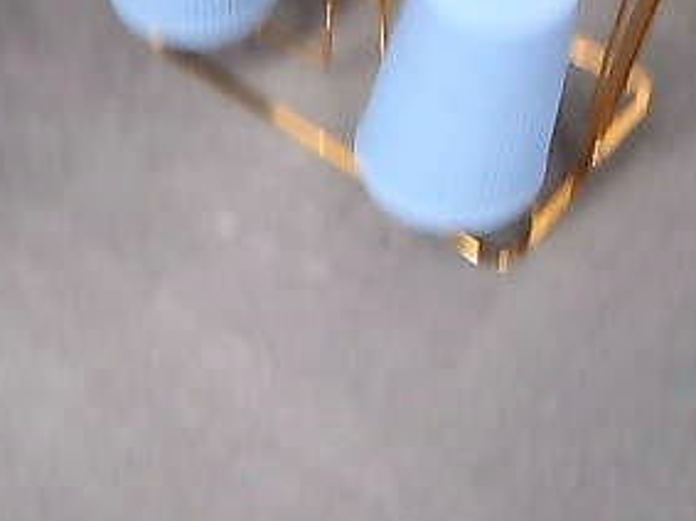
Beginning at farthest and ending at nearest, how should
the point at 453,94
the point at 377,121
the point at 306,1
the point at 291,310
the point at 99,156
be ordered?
the point at 306,1 → the point at 99,156 → the point at 291,310 → the point at 377,121 → the point at 453,94

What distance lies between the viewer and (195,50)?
568 millimetres

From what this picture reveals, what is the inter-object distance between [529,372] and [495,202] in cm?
7.7

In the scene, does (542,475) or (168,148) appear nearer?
(542,475)

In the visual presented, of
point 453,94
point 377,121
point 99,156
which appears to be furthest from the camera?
point 99,156

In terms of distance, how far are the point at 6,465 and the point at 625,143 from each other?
323 mm

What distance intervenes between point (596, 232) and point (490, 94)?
133 millimetres

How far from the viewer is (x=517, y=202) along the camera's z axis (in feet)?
1.553

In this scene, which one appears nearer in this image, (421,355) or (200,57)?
(421,355)

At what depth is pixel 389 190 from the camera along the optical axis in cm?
47.3

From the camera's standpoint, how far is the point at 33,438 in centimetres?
46.0

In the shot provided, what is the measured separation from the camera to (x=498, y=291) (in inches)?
19.98

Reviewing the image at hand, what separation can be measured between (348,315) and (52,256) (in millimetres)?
140

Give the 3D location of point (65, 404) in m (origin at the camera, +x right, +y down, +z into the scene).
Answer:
(-0.123, 0.062, 0.469)

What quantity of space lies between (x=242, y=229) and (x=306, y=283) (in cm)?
4.1

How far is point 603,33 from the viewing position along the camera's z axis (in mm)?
579

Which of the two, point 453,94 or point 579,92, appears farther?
point 579,92

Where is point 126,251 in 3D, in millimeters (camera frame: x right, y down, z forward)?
(-102, -4, 508)

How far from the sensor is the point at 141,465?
0.457 m

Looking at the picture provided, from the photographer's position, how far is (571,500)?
0.461 meters

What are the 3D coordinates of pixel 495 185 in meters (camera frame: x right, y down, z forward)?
(0.058, -0.030, 0.457)

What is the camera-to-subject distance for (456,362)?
489 millimetres

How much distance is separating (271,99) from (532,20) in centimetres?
19.0
